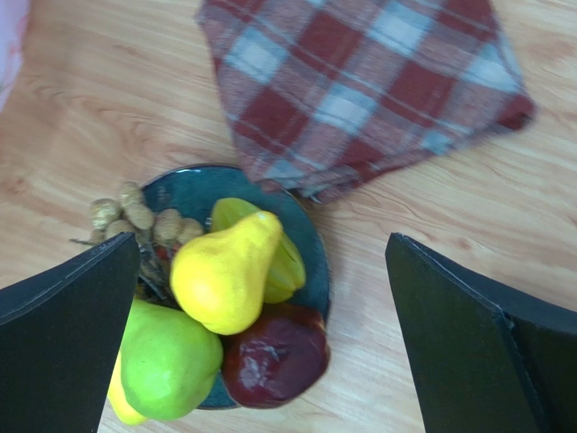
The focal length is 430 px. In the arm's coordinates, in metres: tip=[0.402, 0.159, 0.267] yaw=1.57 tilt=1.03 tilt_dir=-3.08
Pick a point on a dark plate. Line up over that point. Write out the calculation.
Dark plate: at (193, 187)
Spot straight below the gripper: (287, 250)
Gap right in the picture ~ -0.086 m
Gap up in the picture ~ 0.057 m
Picture right, in the arm's axes = (cos(yaw), sin(yaw)) = (cos(1.57), sin(1.57)) = (0.001, 1.000)
Picture up, in the arm's axes = (-sin(yaw), cos(yaw)) = (-1.000, 0.001)
Move = gap right * picture right + gap up * picture up = -0.086 * (0.001, 1.000) + 0.057 * (-1.000, 0.001) = (-0.057, -0.086) m
New position = tip + move = (0.402, 0.159) + (-0.057, -0.086) = (0.345, 0.073) m
Length of the move = sqrt((-0.057)**2 + (-0.086)**2) = 0.103 m
Lined up to begin with (within 0.02 m)? 0.103 >= 0.02, so no
